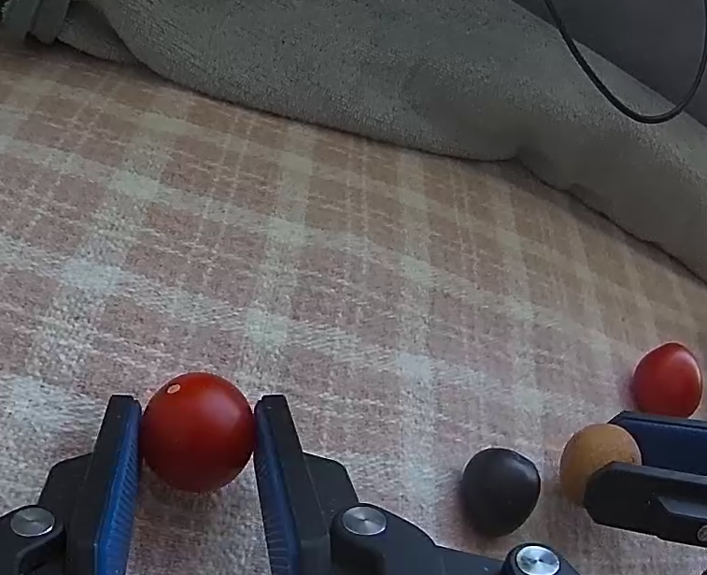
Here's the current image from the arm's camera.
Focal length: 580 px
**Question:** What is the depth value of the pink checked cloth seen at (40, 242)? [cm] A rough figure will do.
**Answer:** 14 centimeters

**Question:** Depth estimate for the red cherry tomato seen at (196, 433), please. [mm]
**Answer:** 109 millimeters

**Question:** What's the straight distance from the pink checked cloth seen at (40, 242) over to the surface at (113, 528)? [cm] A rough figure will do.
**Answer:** 10 centimeters

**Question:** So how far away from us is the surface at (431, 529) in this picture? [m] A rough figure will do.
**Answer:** 0.14 meters

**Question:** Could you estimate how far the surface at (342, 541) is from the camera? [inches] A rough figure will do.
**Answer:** 3 inches

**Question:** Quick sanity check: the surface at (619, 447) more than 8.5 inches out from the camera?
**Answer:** no

